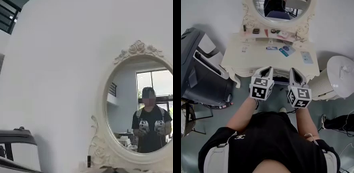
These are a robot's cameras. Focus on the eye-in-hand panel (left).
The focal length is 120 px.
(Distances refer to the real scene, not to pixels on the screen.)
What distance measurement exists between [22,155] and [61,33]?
105.5 cm

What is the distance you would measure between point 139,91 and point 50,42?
101.5 cm

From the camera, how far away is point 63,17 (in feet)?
4.167

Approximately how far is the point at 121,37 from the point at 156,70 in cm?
33.5

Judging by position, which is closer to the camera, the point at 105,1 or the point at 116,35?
the point at 116,35

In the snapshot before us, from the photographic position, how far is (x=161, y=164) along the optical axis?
437 millimetres

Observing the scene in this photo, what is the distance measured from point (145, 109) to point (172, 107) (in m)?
0.145

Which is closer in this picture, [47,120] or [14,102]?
[47,120]

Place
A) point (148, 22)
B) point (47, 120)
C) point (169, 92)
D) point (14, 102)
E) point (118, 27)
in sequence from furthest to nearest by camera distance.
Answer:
point (14, 102) > point (47, 120) > point (118, 27) > point (148, 22) > point (169, 92)

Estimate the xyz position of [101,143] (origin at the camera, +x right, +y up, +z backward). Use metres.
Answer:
(0.078, -0.334, -0.653)

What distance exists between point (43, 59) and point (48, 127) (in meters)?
0.663

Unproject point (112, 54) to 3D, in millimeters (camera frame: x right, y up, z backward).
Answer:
(162, 214, -780)

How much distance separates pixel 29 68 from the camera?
1.377m

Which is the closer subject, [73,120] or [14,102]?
[73,120]

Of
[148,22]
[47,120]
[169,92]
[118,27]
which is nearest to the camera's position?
[169,92]

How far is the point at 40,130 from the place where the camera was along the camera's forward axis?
39.65 inches

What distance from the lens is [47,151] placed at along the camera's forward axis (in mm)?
900

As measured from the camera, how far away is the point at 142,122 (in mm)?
575

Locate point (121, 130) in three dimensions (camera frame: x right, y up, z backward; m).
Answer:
(0.191, -0.244, -0.627)

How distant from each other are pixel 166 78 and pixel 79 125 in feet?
1.973

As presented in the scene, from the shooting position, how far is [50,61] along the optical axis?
115.2 centimetres

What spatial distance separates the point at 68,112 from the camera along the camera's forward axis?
86.2cm

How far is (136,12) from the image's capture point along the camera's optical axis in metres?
0.776
